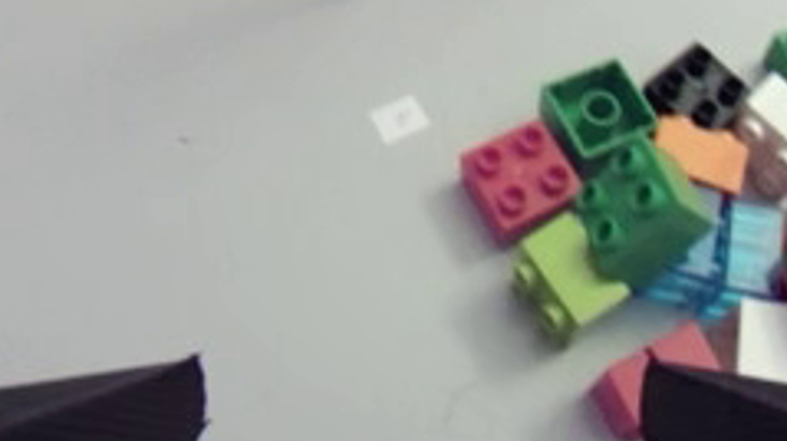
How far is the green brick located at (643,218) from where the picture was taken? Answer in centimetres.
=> Approximately 20.5 cm.
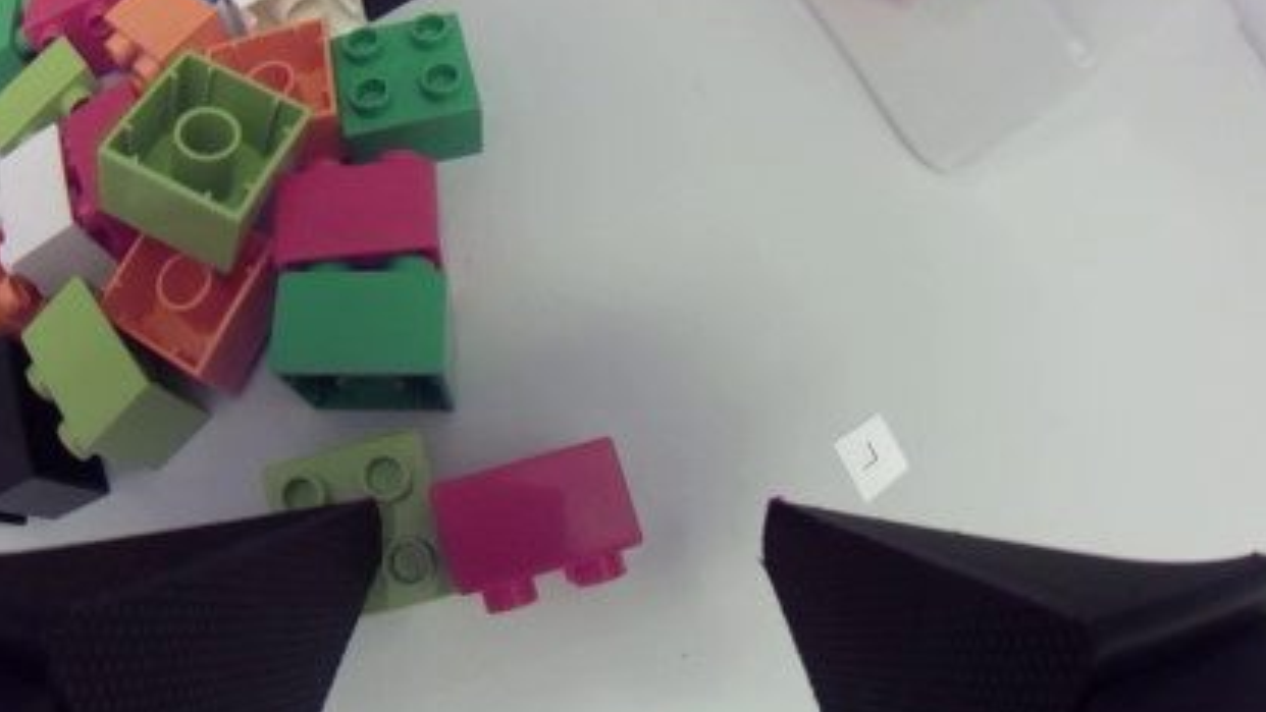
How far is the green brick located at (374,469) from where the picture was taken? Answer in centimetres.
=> Approximately 12.3 cm.
